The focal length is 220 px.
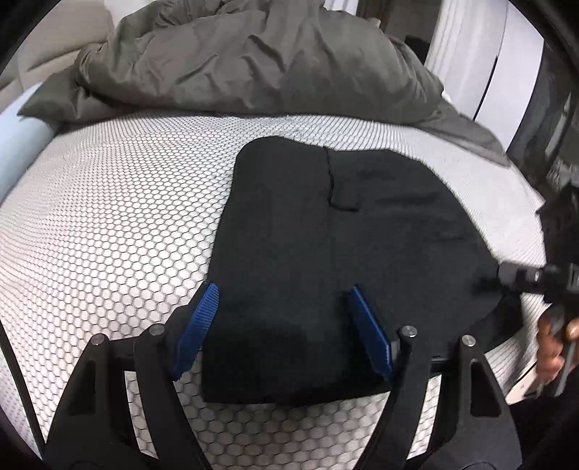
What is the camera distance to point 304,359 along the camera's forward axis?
115 millimetres

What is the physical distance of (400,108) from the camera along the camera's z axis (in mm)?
424

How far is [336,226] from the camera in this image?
0.185 metres

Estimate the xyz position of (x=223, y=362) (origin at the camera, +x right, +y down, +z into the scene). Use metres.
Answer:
(-0.036, 0.079, 0.114)

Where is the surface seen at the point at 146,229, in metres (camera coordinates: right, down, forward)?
(-0.142, -0.002, 0.198)

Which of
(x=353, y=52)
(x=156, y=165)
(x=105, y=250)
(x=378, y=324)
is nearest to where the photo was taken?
(x=378, y=324)

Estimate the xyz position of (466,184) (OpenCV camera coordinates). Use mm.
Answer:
(448, -113, 403)

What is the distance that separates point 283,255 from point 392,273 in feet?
0.288

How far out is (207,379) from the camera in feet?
0.352

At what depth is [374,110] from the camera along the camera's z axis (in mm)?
431

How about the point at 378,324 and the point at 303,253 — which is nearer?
the point at 378,324

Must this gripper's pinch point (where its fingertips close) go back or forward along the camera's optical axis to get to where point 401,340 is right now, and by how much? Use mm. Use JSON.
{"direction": "back", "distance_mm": 58}

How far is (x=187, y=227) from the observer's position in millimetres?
208

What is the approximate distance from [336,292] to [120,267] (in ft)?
0.608

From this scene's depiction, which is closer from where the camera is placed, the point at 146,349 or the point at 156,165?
the point at 146,349

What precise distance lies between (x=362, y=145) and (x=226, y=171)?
28.9cm

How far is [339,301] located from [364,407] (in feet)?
0.287

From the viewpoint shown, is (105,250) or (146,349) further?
(105,250)

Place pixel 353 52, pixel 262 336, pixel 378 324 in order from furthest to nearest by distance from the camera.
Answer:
pixel 353 52 → pixel 262 336 → pixel 378 324

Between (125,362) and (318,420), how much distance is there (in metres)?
0.126

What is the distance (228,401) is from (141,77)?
2.036 ft

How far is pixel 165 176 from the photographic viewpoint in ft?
0.849

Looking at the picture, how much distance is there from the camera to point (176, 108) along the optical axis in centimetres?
42.1

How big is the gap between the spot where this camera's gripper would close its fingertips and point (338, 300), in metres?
0.039

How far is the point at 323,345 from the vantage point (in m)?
0.119

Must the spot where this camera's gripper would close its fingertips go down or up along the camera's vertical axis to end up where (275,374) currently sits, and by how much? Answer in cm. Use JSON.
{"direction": "down", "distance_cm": 4.8}

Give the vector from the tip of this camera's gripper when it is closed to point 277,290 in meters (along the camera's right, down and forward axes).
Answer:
(-0.004, 0.005, 0.012)
